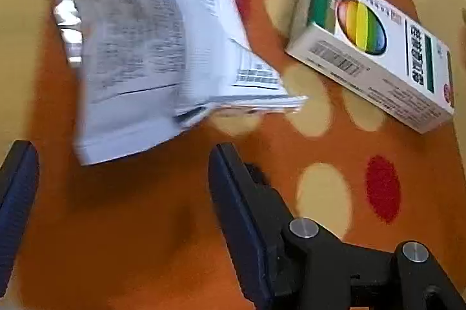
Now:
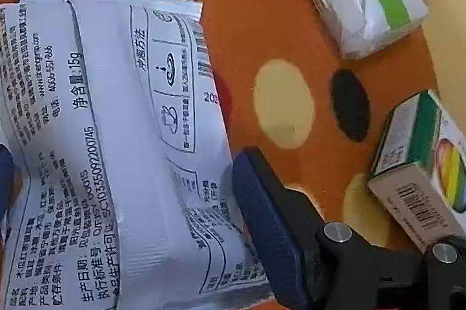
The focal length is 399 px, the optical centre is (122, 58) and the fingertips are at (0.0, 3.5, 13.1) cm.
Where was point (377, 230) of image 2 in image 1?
[372, 117]
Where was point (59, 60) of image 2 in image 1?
out of view
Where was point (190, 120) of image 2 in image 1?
out of view
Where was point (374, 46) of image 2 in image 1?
out of view
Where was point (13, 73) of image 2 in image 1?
out of view
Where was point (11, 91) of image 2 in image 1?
out of view
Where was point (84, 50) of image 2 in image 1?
out of view
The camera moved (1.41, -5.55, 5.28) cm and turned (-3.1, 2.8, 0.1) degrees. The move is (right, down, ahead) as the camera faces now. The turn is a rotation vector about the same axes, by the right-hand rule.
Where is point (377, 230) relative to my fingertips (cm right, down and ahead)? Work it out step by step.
In image 1: (372, 117)
Lens distortion: too large to triangulate
Depth by eye ≈ 13.3 cm
Right of the camera ≈ 10.9 cm
Down from the camera ≈ 7.4 cm
From the fingertips = (right, down, depth) - fingertips = (10.9, 7.4, 13.3) - (0.0, 3.5, 13.1) = (10.9, 3.9, 0.2) cm
Would closing now pinch that exact spot? no
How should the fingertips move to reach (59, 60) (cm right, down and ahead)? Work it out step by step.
In image 1: out of view, so can't triangulate
Depth by eye ≈ 11.4 cm
Right of the camera = (x - centre x) · depth / focal length = (59 - 122) · 11.4 / 399 = -1.8 cm
Down from the camera = (y - centre y) · depth / focal length = (60 - 58) · 11.4 / 399 = 0.1 cm
From the fingertips = (right, down, depth) - fingertips = (-1.8, 0.1, 11.4) - (0.0, 3.5, 13.1) = (-1.8, -3.4, -1.7) cm
Would closing now pinch that exact spot? no
